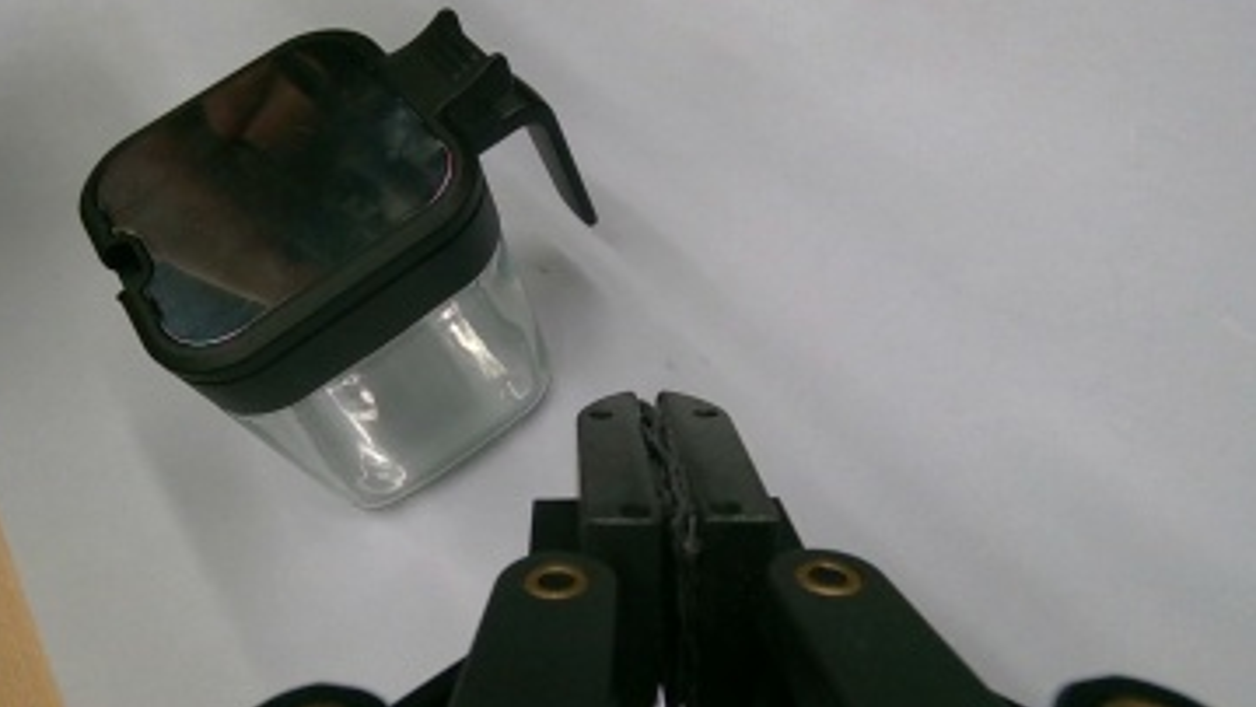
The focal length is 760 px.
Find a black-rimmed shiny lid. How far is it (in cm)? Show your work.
Location: (288, 215)
Endpoints: (132, 317), (521, 81)
Apparent span = sqrt((521 - 132)^2 + (317 - 81)^2) = 455 px
Real span: about 9.1 cm
Depth = focal length * real span / apparent span = 760 * 9.1 / 455 = 15.2 cm
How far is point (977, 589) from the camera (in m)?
0.180
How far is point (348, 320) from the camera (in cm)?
14.3
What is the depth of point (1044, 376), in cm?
20.1
